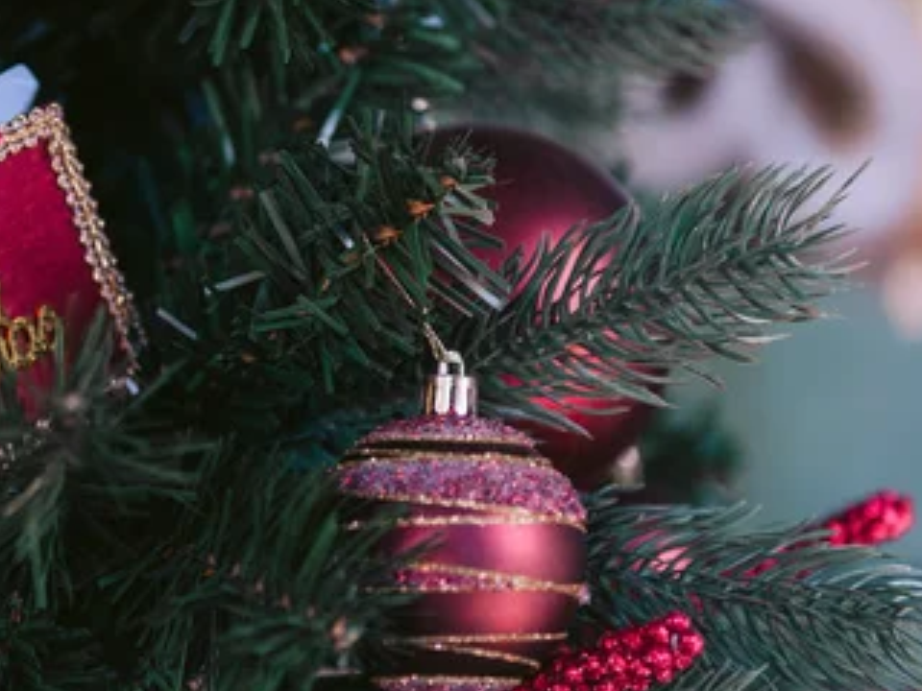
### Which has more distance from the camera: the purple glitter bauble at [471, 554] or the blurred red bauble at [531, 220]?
The blurred red bauble.

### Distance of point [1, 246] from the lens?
Around 553 mm.

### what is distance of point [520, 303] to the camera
Around 554 mm.

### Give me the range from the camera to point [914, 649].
Around 548 mm.

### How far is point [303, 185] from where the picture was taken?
Around 530 mm.

